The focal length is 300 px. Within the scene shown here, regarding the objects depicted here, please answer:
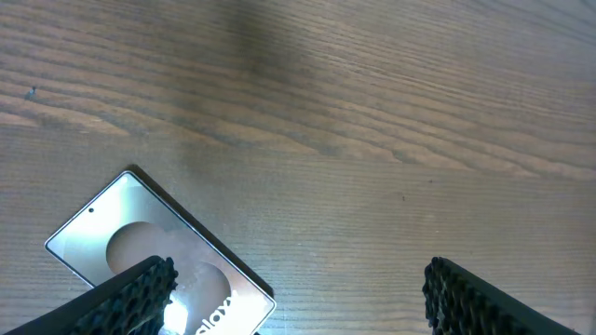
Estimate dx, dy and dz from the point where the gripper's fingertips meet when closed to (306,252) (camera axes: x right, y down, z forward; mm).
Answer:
(6, 43, 178)

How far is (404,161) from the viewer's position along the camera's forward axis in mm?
311

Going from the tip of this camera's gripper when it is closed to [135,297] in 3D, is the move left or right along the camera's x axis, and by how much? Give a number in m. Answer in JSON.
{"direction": "left", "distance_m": 0.042}

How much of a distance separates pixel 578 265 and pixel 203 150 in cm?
46.5

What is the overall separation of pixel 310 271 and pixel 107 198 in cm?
17.5

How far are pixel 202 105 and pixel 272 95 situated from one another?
62 mm

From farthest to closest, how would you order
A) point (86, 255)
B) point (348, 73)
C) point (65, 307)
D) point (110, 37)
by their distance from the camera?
point (348, 73) > point (110, 37) > point (86, 255) > point (65, 307)

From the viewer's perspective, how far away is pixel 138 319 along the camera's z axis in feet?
0.27

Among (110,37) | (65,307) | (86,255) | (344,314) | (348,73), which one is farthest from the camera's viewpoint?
(348,73)

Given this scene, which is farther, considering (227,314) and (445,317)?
(227,314)

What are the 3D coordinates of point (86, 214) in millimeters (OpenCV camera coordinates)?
(-155, 34, 217)

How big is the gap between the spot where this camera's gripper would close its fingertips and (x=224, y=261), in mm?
165

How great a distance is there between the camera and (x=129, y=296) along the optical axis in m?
0.08

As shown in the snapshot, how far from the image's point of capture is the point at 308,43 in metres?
0.29

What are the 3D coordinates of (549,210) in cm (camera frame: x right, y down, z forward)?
(30.5, 5.3, 36.7)

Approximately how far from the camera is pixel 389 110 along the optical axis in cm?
31.0

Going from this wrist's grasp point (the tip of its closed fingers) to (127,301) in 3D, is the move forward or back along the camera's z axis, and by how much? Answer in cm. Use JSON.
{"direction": "back", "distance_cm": 2.1}

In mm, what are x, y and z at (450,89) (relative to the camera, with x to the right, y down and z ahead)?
(167, -87, 335)

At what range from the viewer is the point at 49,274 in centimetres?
21.6

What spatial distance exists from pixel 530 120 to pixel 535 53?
89 mm

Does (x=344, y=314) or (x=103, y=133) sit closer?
(x=103, y=133)

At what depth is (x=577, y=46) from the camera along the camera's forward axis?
1.328 feet

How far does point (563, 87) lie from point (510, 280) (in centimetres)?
26.1

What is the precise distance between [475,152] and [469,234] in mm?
93

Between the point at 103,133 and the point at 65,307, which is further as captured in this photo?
the point at 103,133

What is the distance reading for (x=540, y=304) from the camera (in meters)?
0.35

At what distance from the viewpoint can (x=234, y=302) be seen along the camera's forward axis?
0.24 m
